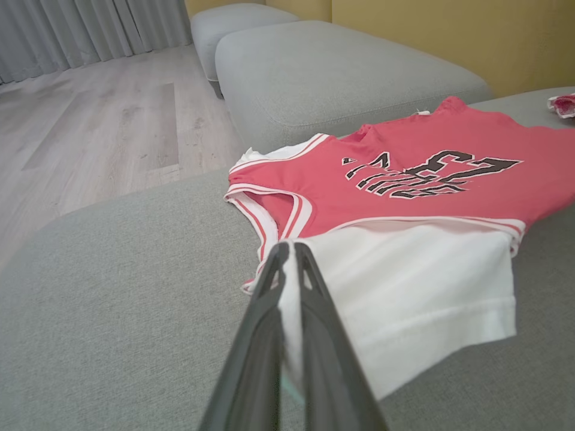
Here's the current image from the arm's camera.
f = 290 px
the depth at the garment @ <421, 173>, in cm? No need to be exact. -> About 32 cm from the camera.
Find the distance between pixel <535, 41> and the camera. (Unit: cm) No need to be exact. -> Roughly 62 cm from the viewpoint.
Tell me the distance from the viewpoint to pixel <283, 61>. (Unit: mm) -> The depth is 835 mm.
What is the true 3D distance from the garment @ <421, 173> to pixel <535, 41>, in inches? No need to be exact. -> About 24 in, straight-line.
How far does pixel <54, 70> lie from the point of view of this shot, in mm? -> Its depth is about 2872 mm.
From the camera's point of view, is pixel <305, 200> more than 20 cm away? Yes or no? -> Yes
